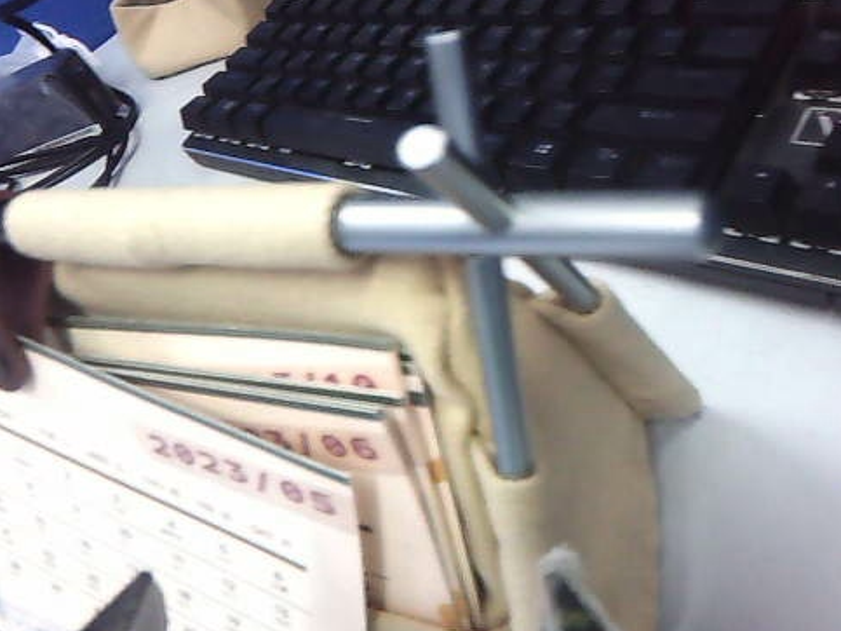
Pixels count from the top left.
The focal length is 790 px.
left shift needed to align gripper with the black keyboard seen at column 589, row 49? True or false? false
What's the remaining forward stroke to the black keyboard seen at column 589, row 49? The black keyboard seen at column 589, row 49 lies ahead of the gripper tips, along the gripper axis, by 240 millimeters.
